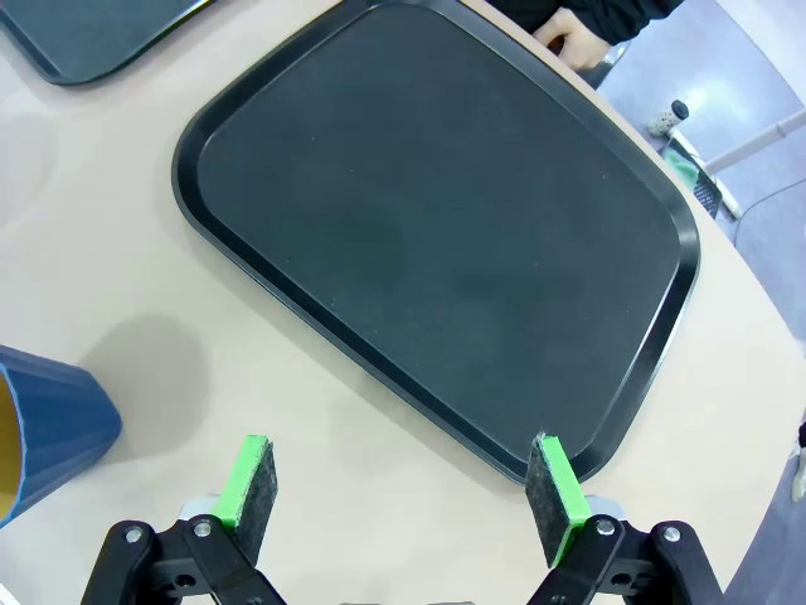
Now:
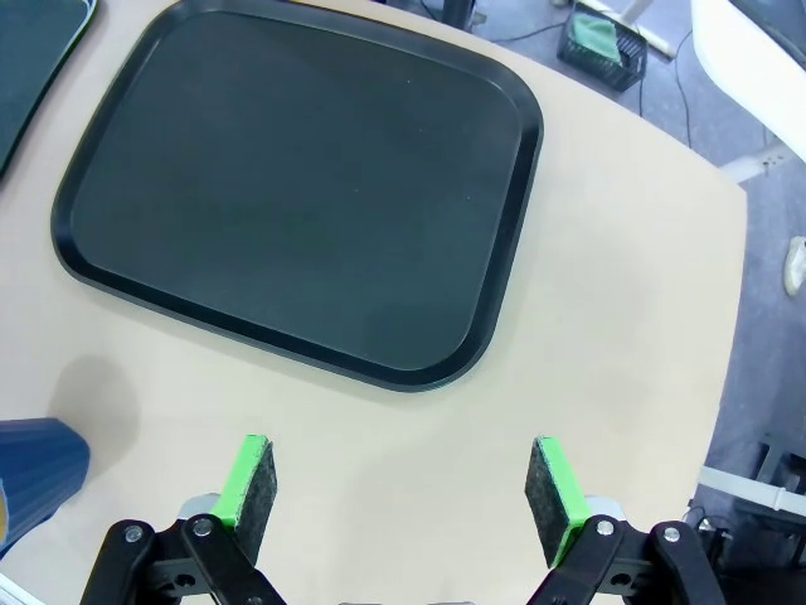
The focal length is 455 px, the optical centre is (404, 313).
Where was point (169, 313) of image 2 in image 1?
[297, 310]
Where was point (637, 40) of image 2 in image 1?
[712, 193]
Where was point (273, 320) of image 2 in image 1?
[411, 364]
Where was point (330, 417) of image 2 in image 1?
[432, 487]
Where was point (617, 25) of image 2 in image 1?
[701, 173]
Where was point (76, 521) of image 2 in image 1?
[66, 498]
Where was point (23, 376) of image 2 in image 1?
[63, 302]
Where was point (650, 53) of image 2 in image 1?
[720, 208]
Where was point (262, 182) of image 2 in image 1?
[443, 211]
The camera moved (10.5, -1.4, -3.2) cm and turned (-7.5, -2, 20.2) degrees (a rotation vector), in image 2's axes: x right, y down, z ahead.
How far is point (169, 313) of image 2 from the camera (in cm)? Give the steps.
Same point in image 1: (297, 310)
Lens distortion: too large to triangulate
Depth by eye ≈ 27.8 cm
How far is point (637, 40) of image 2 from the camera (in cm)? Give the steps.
Same point in image 1: (712, 193)
Lens distortion: too large to triangulate
Depth by eye ≈ 130.7 cm
